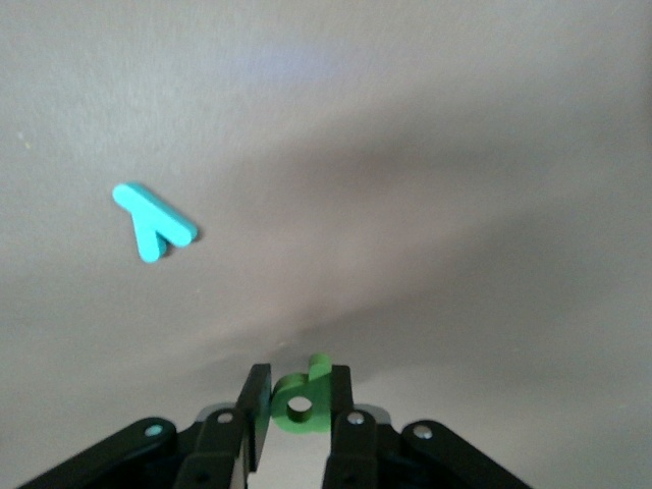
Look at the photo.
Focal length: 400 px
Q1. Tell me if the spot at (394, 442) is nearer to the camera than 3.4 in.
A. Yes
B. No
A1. B

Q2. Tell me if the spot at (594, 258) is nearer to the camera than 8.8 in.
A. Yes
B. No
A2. A

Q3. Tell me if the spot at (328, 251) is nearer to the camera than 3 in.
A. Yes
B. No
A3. B

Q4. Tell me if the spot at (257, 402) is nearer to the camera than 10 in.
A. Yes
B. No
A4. A

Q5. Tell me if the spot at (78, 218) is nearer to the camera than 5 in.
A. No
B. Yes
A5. A

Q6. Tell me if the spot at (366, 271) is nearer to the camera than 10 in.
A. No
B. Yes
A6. B

